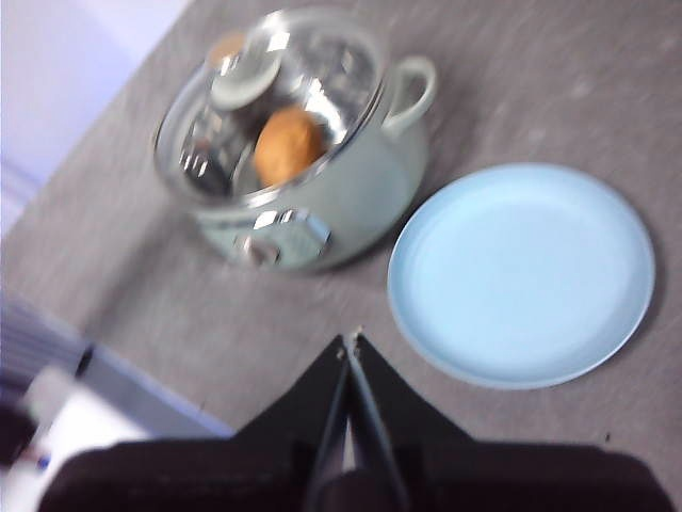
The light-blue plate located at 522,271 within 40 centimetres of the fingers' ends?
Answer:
Yes.
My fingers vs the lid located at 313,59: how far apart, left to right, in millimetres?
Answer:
Left by 35 millimetres.
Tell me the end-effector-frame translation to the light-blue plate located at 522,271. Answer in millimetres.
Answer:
Right by 145 millimetres, down by 86 millimetres and forward by 253 millimetres.
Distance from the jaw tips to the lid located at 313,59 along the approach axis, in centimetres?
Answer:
About 41.1 centimetres.
